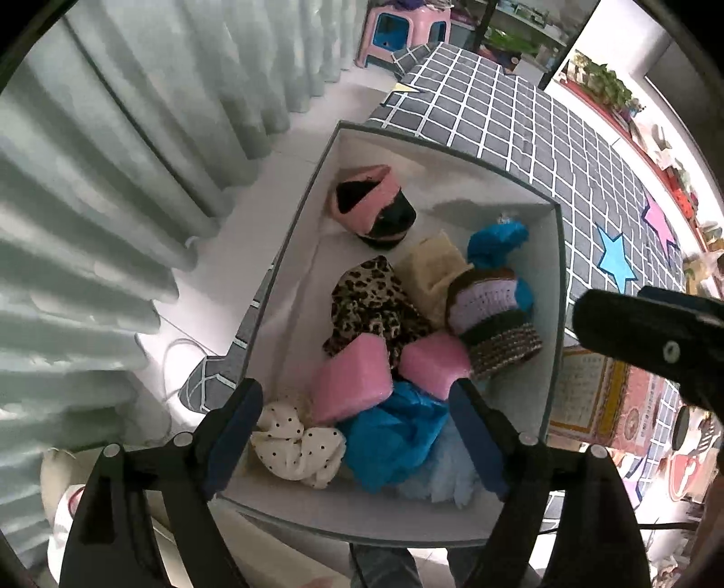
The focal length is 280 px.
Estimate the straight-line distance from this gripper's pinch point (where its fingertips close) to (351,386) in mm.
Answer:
39

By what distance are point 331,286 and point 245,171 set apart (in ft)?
2.60

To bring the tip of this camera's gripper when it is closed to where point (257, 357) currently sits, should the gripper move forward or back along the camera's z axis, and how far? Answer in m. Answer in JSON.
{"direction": "forward", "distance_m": 0.028}

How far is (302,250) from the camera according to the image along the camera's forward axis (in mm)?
208

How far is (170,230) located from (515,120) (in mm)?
877

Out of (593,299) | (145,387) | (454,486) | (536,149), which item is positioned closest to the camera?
(593,299)

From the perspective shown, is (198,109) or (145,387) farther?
(145,387)

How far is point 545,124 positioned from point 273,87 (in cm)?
81.7

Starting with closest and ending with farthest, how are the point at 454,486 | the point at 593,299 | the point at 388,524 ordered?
the point at 593,299 < the point at 388,524 < the point at 454,486

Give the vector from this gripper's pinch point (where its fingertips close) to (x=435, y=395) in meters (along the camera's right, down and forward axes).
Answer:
(0.056, 0.026, 0.054)

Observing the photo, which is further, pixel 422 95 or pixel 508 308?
pixel 422 95

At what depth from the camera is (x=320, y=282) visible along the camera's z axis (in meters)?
0.25

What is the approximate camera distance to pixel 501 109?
323 mm

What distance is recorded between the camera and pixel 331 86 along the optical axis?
0.99m

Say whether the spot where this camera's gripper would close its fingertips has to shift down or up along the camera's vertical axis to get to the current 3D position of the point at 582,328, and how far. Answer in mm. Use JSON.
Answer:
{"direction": "up", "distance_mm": 29}

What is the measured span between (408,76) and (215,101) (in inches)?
19.62

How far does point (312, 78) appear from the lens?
0.83 metres

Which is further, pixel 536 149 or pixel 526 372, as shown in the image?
pixel 536 149

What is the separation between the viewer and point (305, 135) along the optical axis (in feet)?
3.03

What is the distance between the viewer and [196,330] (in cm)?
77.9

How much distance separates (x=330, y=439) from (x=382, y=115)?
1.215ft

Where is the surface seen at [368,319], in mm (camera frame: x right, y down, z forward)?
(10, 8, 210)

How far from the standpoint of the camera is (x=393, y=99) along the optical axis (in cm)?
31.0

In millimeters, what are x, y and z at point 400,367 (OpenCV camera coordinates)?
(34, 44, 204)

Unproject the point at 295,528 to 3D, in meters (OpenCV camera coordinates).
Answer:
(-0.036, 0.132, 0.126)

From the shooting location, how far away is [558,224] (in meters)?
0.18

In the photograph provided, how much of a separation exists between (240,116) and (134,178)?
0.38 meters
